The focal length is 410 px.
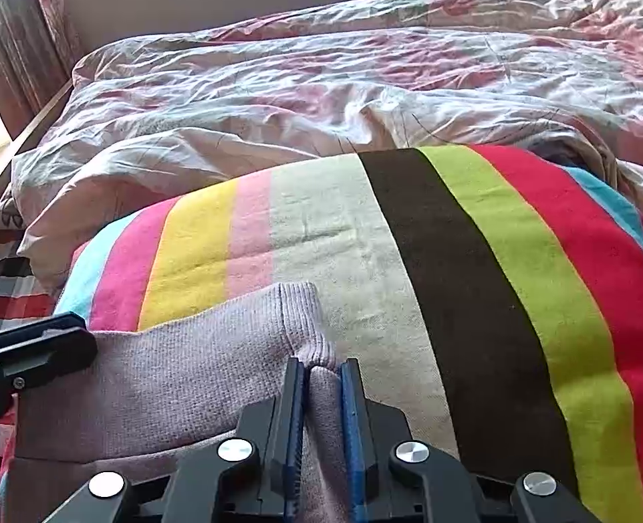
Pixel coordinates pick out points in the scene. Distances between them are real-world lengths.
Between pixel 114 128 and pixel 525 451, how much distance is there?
0.67 metres

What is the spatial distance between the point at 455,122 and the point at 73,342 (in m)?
0.42

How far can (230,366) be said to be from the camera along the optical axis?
0.505 feet

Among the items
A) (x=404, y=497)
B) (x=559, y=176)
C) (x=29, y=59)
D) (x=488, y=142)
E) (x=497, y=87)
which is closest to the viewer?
(x=404, y=497)

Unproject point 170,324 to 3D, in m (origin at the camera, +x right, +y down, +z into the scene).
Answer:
(-0.068, 0.028, 0.177)

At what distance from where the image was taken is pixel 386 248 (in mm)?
206

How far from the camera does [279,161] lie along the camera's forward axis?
46.9cm

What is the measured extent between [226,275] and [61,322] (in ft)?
0.29

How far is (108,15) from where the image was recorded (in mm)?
1376

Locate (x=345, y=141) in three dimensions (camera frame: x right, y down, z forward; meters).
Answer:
(0.029, -0.143, 0.475)

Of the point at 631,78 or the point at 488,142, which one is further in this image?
the point at 631,78

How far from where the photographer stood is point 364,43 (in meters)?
0.86

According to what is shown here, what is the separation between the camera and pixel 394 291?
0.603 ft

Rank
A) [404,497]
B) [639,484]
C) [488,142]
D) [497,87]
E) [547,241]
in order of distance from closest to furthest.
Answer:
[404,497], [639,484], [547,241], [488,142], [497,87]

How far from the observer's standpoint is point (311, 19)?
99.1 cm

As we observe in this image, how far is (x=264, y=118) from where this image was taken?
1.669 feet

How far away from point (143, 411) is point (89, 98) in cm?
93.4

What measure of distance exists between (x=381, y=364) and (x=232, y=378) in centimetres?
5.9

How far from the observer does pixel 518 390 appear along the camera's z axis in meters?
0.14

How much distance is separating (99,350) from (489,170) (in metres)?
0.26

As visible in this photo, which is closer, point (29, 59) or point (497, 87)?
point (497, 87)

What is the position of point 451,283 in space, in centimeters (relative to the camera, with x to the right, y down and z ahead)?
(6.0, 1.0, 18.3)

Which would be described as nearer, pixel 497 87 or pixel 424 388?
pixel 424 388
